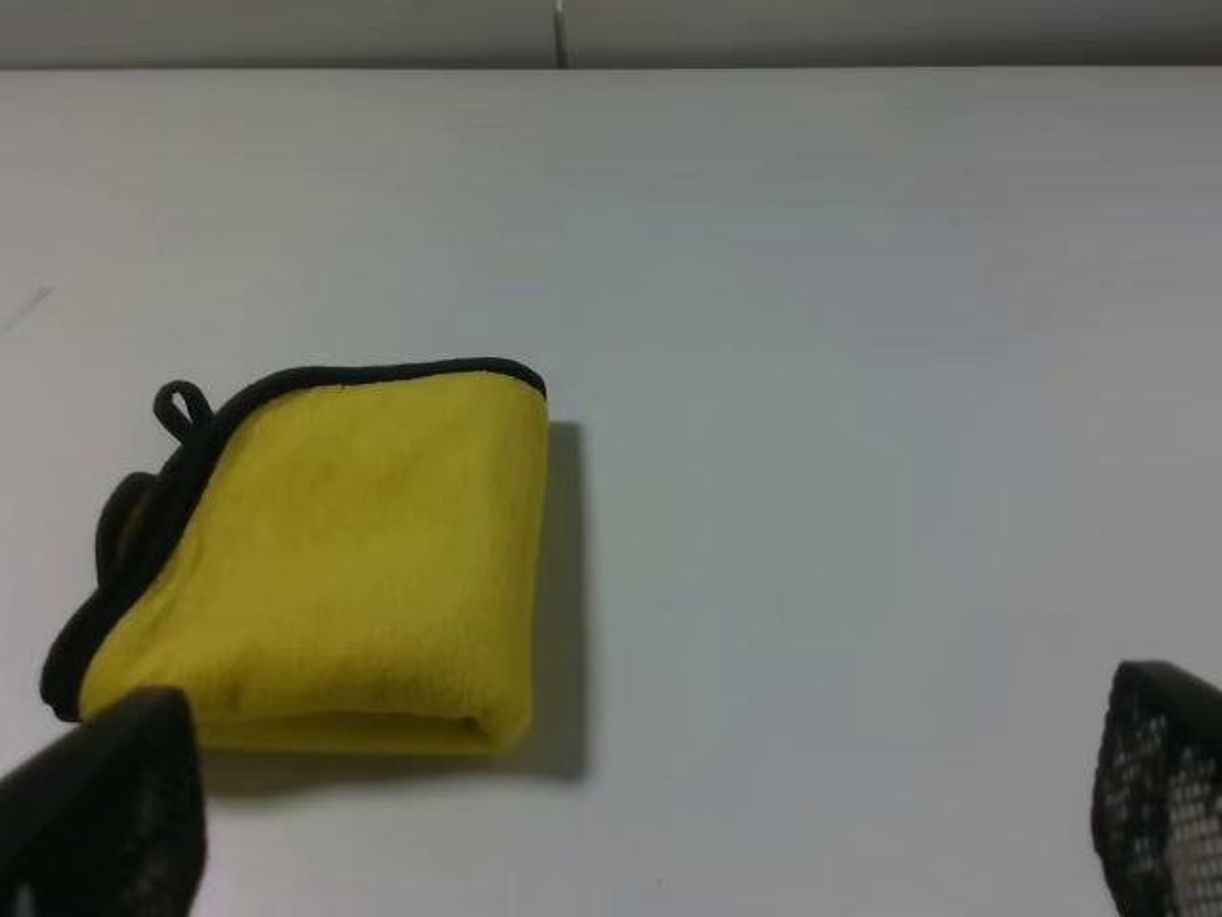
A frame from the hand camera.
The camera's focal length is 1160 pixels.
is the towel thinner than 29 centimeters across
A) No
B) Yes
Answer: B
For this image, determine the depth of the towel.
A) 22.5 centimeters
B) 39.5 centimeters
C) 121.9 centimeters
D) 69.4 centimeters
Answer: B
